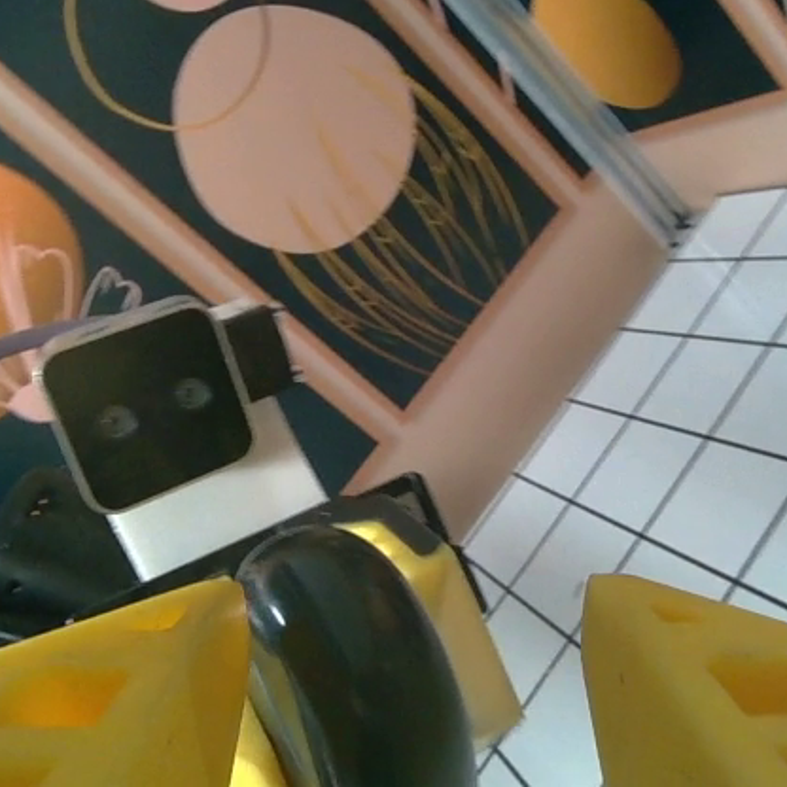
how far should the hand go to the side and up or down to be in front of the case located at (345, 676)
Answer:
left: 8 mm, down: 2 mm
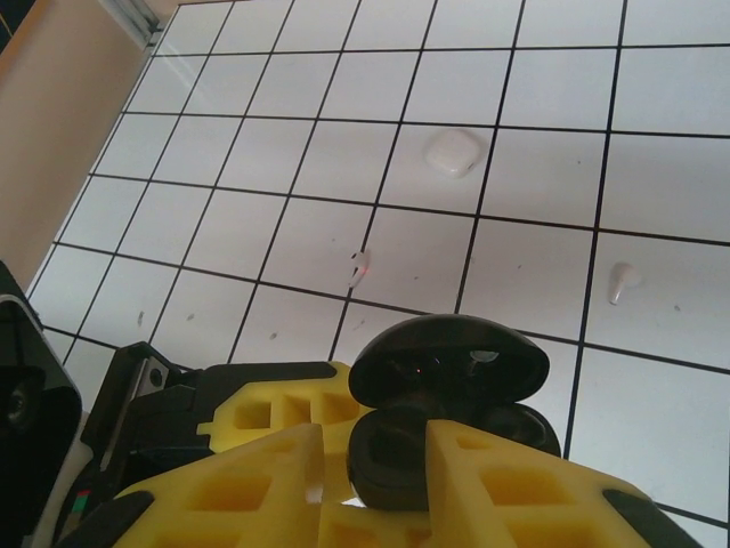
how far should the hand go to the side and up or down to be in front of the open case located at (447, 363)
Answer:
right: 18 mm, up: 5 mm
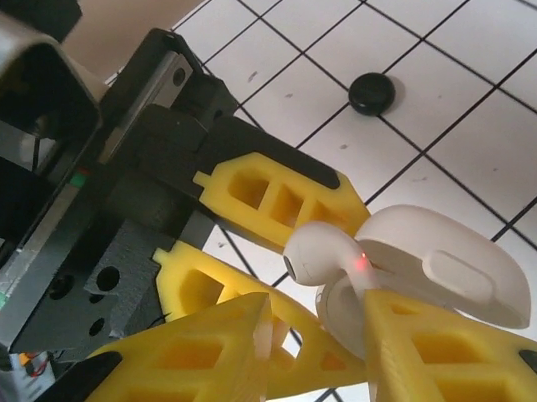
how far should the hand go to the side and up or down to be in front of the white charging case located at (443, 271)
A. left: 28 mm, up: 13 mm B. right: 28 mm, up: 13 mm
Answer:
B.
